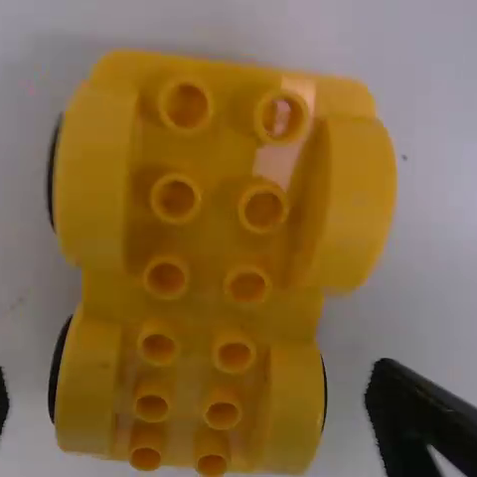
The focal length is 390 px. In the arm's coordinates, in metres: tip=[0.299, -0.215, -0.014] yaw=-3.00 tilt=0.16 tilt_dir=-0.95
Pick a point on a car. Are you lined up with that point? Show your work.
Car: at (202, 303)
Going straight down, the gripper lands at: (187, 383)
Error right in the picture ≈ 0.004 m
Error up in the picture ≈ 0.027 m
Picture right, in the arm's axes = (cos(yaw), sin(yaw)) = (cos(-3.00), sin(-3.00)) = (-0.990, -0.141)
Picture up, in the arm's axes = (-sin(yaw), cos(yaw)) = (0.141, -0.990)
Move = error right · picture right + error up · picture up = 0.004 · (-0.990, -0.141) + 0.027 · (0.141, -0.990) = (0.000, -0.027) m
Goal = tip + move = (0.299, -0.215) + (0.000, -0.027) = (0.299, -0.242) m
Length of the move = √(0.000² + (-0.027)²) = 0.027 m
Lined up (within 0.02 m)? 0.027 ≥ 0.02, so no
